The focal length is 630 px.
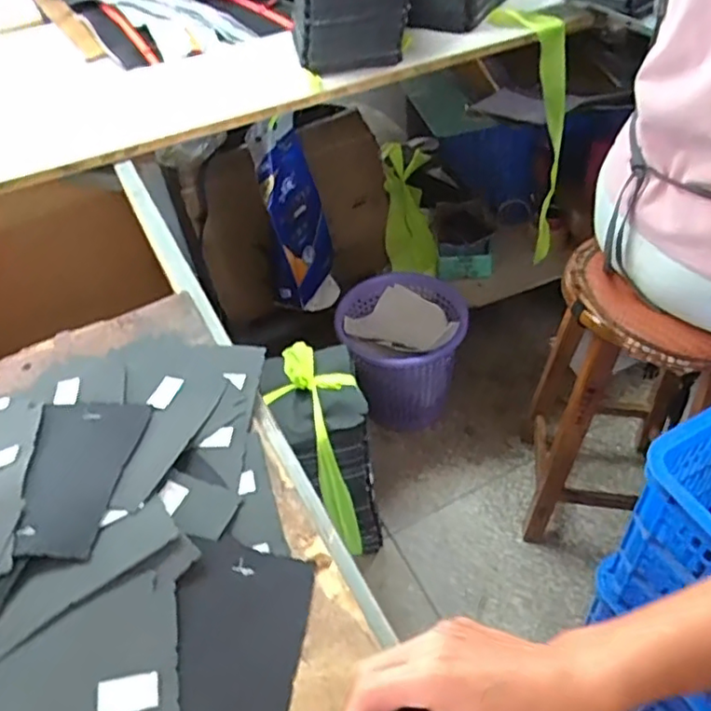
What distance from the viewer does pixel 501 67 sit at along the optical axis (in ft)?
5.097

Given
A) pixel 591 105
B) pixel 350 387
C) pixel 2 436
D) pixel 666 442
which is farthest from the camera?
pixel 591 105

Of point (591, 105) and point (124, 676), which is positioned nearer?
point (124, 676)

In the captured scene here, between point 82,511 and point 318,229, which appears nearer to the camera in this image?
point 82,511

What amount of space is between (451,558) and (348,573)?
0.886 metres

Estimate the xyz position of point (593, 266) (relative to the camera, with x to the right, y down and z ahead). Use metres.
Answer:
(0.352, -0.133, 0.936)

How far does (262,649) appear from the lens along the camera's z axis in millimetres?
433

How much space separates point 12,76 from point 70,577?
140.8cm

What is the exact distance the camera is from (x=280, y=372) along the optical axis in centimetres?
111.7

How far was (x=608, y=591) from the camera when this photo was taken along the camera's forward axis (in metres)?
0.904

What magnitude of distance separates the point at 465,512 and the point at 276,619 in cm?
97.4

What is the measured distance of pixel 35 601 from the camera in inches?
17.35

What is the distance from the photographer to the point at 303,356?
110.7 centimetres

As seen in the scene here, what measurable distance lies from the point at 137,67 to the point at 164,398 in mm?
1023

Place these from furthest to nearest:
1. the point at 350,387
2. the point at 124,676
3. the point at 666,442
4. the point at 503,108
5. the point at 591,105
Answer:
the point at 503,108
the point at 591,105
the point at 350,387
the point at 666,442
the point at 124,676

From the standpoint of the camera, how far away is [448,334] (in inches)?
49.36

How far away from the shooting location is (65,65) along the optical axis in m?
1.415

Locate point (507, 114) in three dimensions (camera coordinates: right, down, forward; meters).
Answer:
(0.356, -0.566, 1.478)

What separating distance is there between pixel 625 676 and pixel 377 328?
3.697ft

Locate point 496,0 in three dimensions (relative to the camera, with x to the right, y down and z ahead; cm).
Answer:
(30.6, -77.4, 137.0)

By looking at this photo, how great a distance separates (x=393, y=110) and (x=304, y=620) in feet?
7.358

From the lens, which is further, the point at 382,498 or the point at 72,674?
the point at 382,498

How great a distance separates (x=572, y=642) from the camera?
13.29 inches
